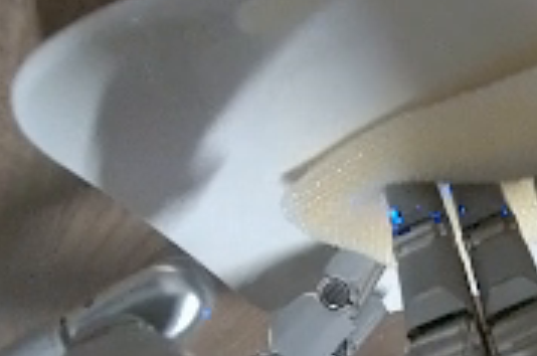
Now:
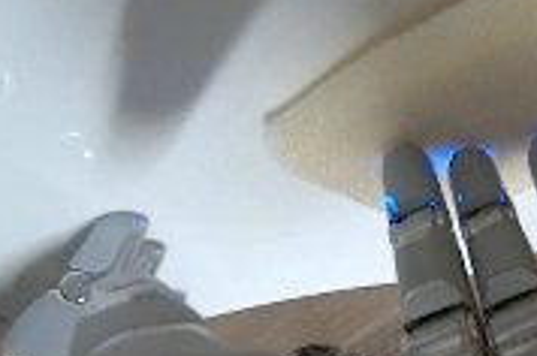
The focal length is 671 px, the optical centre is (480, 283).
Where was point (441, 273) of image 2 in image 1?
on the gripper
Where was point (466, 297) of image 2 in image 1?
on the gripper
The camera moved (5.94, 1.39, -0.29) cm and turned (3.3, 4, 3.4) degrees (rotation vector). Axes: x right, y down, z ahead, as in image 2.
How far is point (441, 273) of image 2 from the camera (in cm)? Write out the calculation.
In image 1: it moves with the camera, so can't triangulate
Depth by eye ≈ 12.8 cm
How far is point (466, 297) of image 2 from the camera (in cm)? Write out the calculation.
In image 1: it moves with the camera, so can't triangulate
Depth by eye ≈ 12.3 cm
